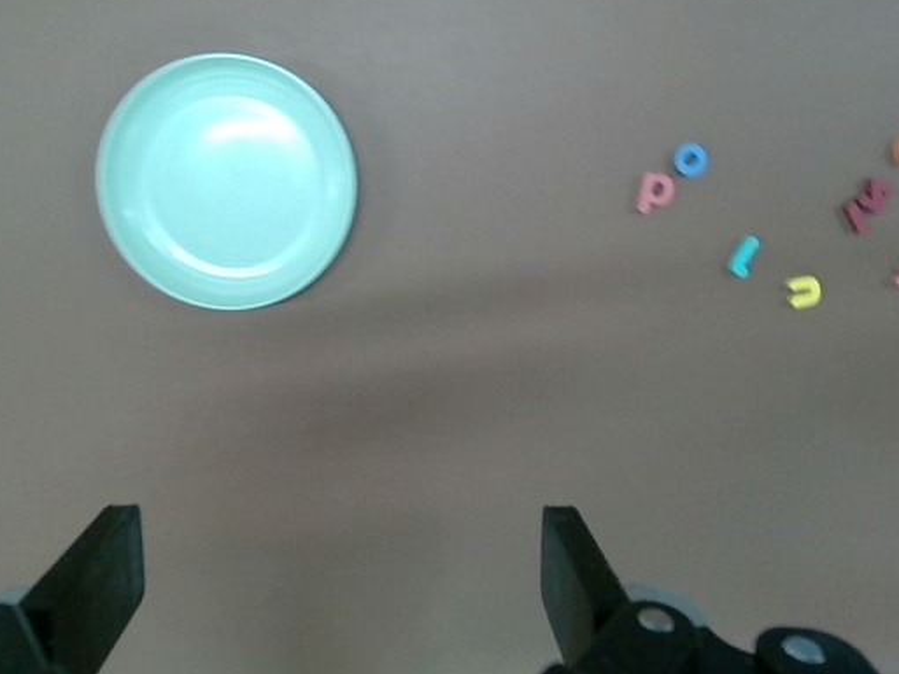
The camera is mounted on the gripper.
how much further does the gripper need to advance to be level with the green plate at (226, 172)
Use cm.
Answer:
About 38.6 cm.
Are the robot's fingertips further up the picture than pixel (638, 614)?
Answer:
Yes.
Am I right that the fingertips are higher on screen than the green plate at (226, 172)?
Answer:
No.
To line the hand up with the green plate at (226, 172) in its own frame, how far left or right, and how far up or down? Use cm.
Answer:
Left: 11.7 cm, up: 10.1 cm.
